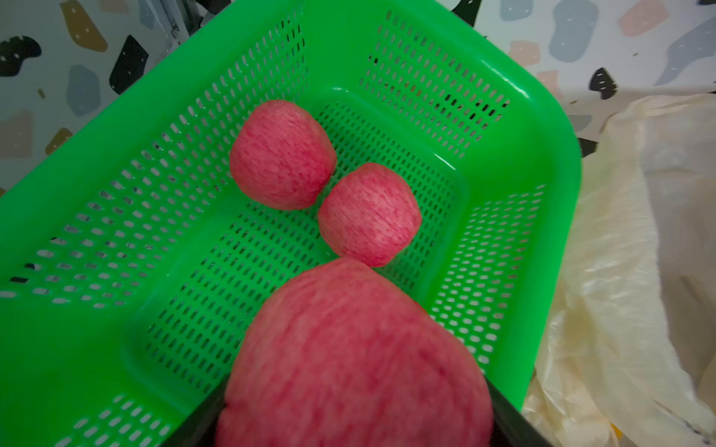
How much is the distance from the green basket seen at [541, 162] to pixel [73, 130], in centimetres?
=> 39.9 cm.
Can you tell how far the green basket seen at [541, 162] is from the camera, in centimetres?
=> 20.4 cm.
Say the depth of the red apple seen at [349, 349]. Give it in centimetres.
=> 6.4 cm.
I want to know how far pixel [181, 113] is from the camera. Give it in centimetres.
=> 14.8 cm.
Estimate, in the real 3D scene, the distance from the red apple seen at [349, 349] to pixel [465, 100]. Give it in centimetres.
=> 23.4 cm.
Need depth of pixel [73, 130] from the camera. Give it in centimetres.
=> 21.8 cm.
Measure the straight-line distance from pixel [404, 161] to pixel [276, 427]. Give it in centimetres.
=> 24.9 cm.
